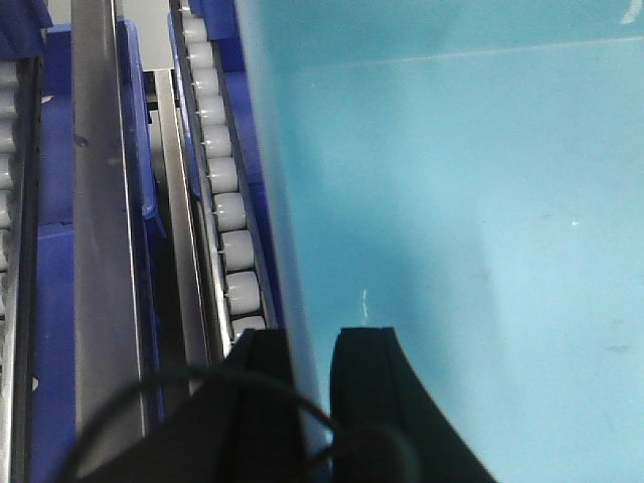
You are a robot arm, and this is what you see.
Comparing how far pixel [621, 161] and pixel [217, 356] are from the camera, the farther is pixel [217, 356].
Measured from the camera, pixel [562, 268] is 8.0 inches away.
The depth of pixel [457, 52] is 8.5 inches.
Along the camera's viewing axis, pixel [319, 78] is 8.9 inches out.
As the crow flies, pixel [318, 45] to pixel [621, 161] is 5.3 inches.
